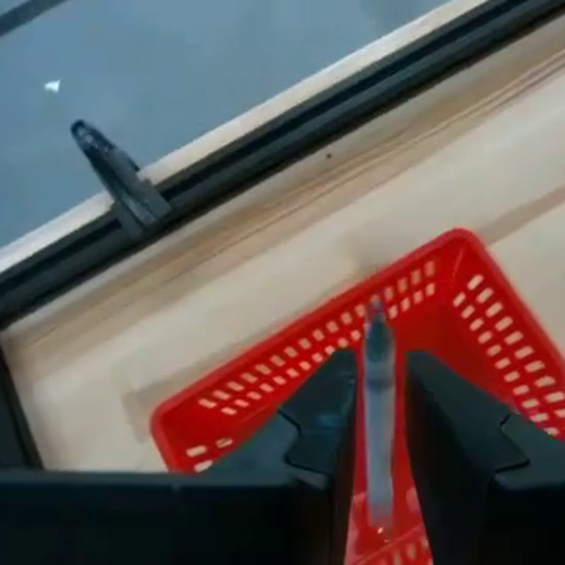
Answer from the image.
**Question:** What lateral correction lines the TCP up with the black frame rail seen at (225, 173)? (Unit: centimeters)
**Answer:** 7 cm to the left

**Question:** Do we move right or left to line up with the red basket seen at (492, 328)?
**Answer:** Right

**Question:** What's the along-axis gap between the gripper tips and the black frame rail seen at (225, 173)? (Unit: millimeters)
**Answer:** About 182 mm

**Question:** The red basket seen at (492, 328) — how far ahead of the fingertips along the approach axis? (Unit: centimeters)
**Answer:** About 11 cm

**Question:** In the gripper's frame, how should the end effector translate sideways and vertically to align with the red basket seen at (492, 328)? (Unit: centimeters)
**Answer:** 6 cm to the right, 4 cm down

